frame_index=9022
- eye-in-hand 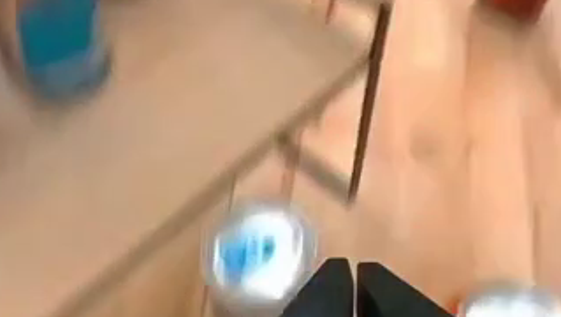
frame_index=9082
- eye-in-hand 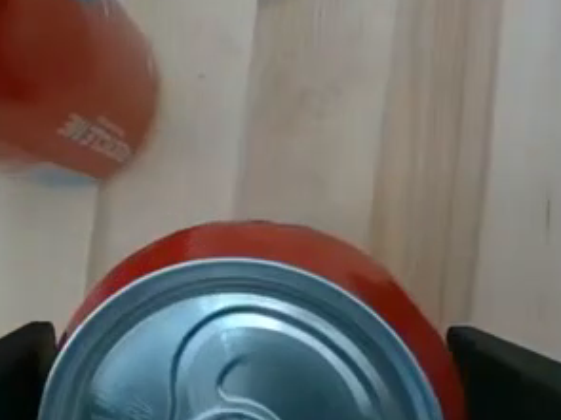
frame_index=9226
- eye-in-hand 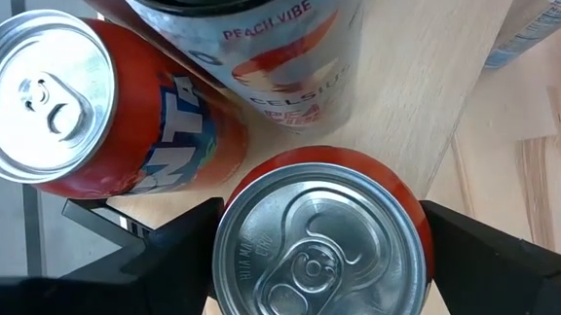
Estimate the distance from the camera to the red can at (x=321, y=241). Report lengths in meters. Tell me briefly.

Roughly 0.083 metres.

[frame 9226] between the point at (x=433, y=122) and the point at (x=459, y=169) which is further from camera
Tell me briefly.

The point at (x=459, y=169), by depth.

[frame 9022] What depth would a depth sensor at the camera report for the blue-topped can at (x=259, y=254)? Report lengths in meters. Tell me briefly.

Somewhere near 0.246 metres.

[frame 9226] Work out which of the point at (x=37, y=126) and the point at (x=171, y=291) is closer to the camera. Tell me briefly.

Pretty sure it's the point at (x=171, y=291).

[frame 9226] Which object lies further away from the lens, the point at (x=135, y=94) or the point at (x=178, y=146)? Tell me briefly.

The farther one is the point at (x=178, y=146).

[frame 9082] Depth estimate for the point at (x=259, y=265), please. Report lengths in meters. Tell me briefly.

The point at (x=259, y=265) sits about 0.082 metres away.

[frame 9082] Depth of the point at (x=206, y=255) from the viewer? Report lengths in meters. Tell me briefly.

It's roughly 0.084 metres from the lens.

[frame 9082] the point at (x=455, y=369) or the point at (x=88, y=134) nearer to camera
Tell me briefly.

The point at (x=455, y=369) is nearer.

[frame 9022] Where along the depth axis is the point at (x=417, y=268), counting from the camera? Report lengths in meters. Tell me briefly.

About 0.386 metres.

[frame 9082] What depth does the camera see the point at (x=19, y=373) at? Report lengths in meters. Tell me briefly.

0.081 metres or so.

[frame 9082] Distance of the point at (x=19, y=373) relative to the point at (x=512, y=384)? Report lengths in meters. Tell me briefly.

It comes to 0.068 metres.

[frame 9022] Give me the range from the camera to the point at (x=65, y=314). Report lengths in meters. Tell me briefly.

Roughly 0.223 metres.

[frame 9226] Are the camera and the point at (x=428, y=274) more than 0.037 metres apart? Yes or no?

Yes

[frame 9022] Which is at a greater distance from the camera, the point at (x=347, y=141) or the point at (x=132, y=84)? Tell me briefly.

Farther: the point at (x=347, y=141)

